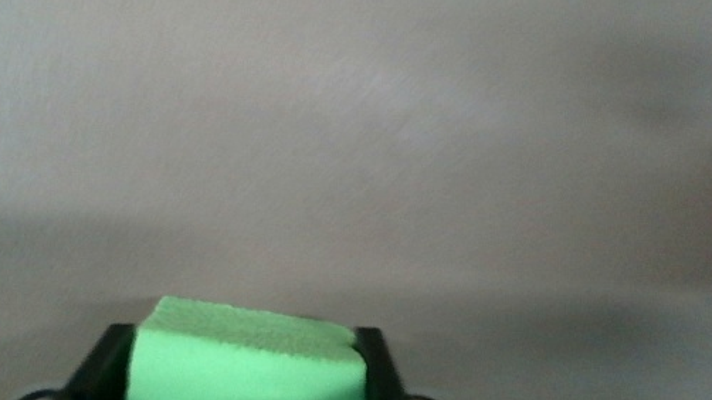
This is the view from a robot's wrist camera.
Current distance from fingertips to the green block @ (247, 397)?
roughly 1.6 in
